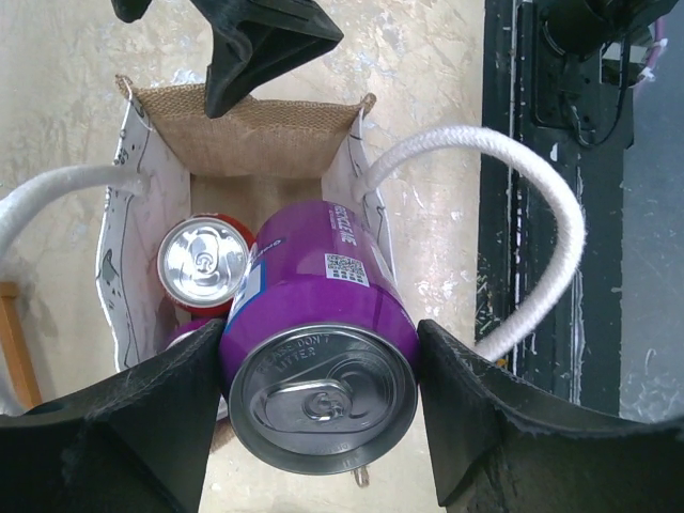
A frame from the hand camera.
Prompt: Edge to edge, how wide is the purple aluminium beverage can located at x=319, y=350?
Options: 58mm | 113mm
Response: 58mm

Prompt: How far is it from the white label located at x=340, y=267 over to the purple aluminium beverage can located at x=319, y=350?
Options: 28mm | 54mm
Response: 28mm

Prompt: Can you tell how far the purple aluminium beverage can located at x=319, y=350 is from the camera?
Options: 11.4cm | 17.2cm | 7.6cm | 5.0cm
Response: 11.4cm

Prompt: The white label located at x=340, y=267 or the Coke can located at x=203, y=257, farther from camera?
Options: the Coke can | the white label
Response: the Coke can

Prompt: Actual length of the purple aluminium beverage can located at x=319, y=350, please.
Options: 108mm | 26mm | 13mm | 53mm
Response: 108mm

